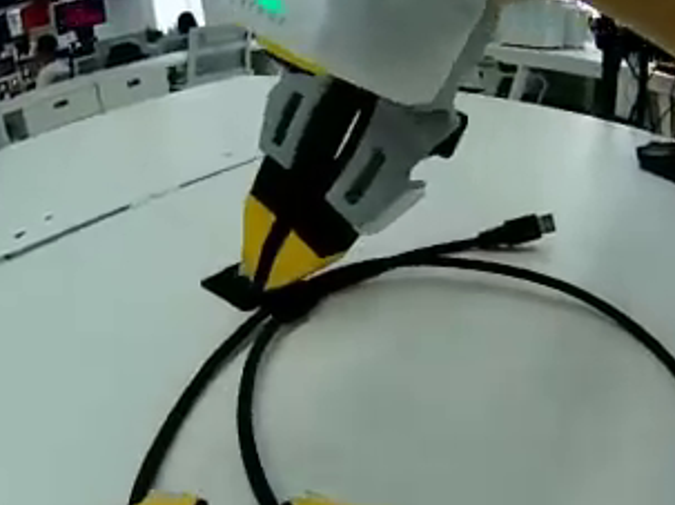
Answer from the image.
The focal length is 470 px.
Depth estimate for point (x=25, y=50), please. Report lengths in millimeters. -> About 4129 millimeters.
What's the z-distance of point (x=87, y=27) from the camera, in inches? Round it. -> About 169 inches.
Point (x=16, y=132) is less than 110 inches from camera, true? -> Yes.
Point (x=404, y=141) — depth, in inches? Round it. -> About 7 inches.
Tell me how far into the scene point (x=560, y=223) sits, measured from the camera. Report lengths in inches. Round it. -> About 13 inches.
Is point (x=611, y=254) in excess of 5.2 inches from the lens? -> Yes.
